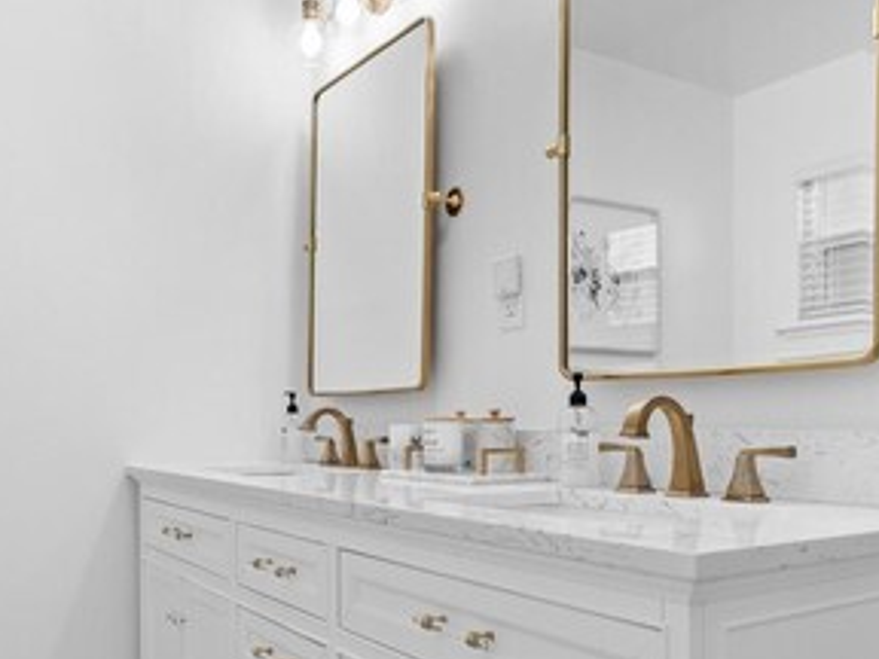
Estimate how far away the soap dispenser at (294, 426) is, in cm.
257.6
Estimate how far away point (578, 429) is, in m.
1.649
